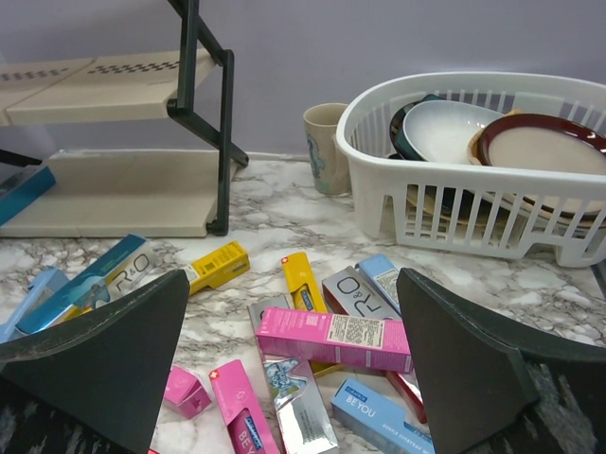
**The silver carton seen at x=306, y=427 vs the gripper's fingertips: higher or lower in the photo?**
lower

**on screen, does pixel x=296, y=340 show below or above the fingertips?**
below

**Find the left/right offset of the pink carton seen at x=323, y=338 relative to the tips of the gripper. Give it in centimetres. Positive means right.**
2.4

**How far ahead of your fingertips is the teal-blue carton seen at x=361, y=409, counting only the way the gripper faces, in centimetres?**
1.3

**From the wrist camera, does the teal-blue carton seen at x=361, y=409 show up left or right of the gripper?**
right

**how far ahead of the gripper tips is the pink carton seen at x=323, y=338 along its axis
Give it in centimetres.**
7.4

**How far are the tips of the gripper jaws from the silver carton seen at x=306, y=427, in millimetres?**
251

